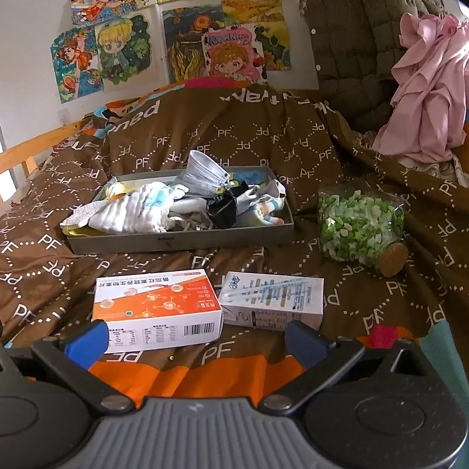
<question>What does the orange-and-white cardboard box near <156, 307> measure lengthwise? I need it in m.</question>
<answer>0.127 m</answer>
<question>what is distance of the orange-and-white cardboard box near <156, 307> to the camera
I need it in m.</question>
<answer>0.266 m</answer>
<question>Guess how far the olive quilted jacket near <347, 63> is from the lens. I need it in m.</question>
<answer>0.608 m</answer>
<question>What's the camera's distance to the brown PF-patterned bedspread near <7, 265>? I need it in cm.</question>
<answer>32.8 cm</answer>
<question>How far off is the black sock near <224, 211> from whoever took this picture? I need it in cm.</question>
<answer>37.6 cm</answer>
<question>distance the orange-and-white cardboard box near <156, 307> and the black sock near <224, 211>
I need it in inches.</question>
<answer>6.9 in</answer>
